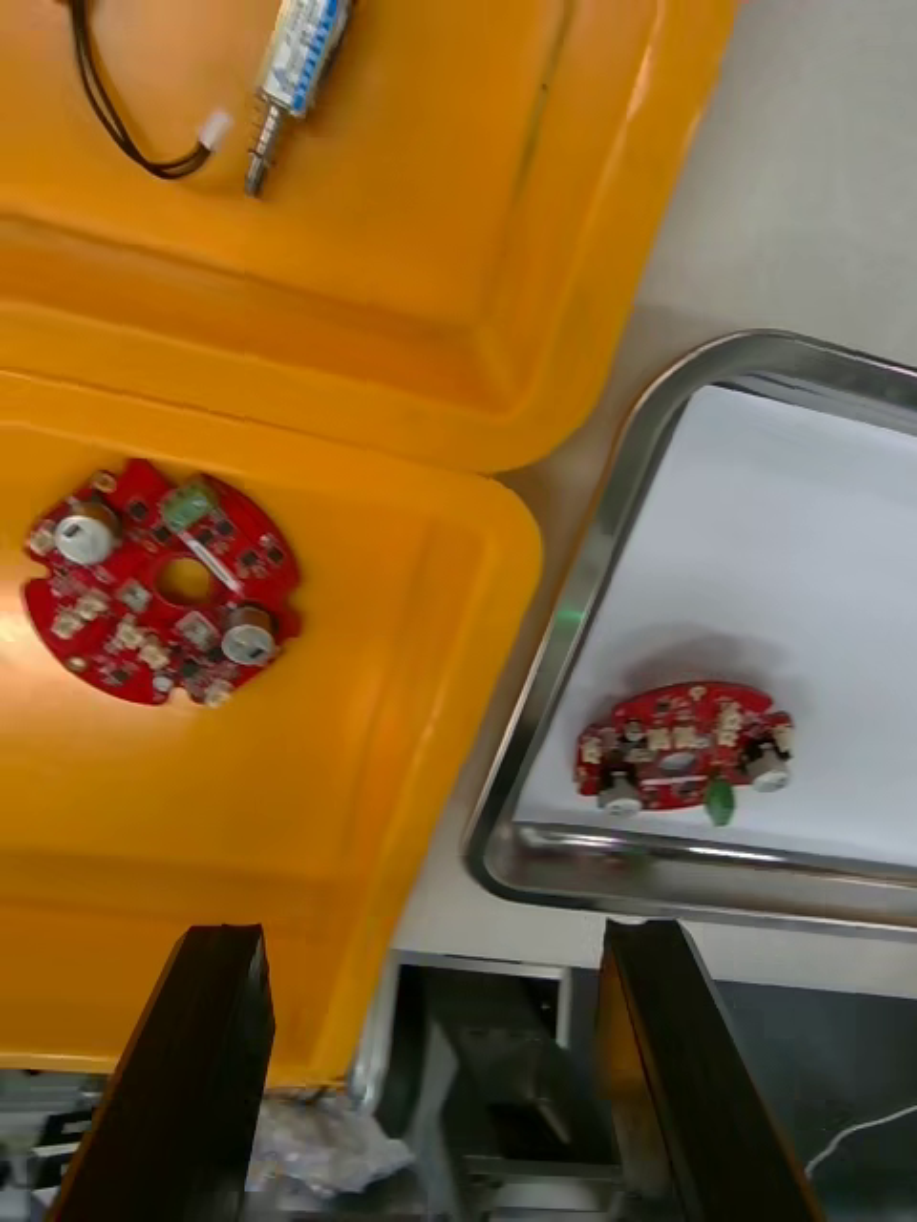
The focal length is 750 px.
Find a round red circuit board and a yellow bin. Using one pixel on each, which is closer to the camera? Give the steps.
Round red circuit board: at (106, 600), depth ~ 25.8 cm
Yellow bin: at (459, 243), depth ~ 21.9 cm
Comparison: 21.9 < 25.8
Answer: yellow bin
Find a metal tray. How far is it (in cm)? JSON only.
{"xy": [635, 871], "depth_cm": 35.2}
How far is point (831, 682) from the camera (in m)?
0.317
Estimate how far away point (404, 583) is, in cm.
28.0
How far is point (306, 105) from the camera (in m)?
0.186
